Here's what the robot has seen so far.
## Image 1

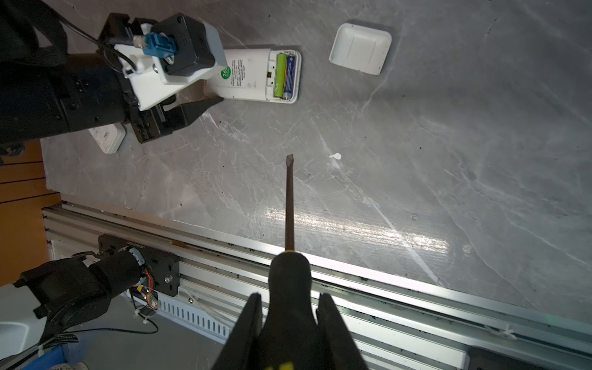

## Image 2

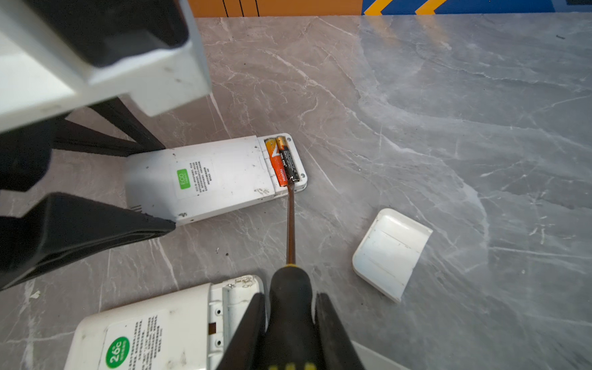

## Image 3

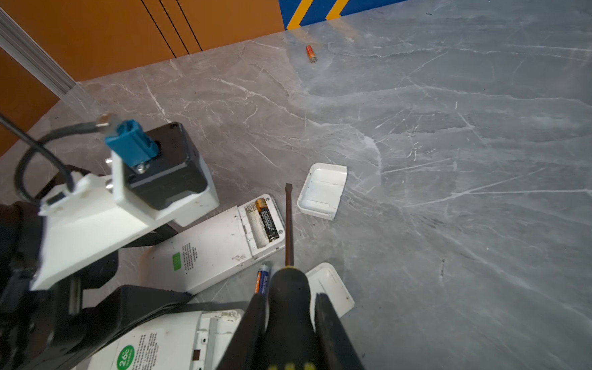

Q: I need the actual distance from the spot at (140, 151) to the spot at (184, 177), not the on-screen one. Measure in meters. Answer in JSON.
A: {"value_m": 0.02}
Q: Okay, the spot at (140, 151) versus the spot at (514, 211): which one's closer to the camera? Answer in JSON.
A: {"value": "spot at (140, 151)"}
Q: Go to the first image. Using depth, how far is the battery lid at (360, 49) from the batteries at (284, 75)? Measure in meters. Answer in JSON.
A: {"value_m": 0.08}
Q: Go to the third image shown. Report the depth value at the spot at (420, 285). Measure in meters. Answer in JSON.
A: {"value_m": 0.17}
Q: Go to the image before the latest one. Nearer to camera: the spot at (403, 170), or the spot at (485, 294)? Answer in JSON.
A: {"value": "spot at (485, 294)"}
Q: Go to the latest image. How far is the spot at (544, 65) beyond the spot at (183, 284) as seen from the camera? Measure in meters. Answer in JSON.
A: {"value_m": 0.07}
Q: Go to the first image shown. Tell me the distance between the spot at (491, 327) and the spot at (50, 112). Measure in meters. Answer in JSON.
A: {"value_m": 0.45}
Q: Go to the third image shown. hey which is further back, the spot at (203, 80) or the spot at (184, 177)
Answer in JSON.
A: {"value": "spot at (203, 80)"}
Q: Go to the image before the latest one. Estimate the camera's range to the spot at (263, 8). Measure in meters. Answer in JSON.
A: {"value_m": 0.43}
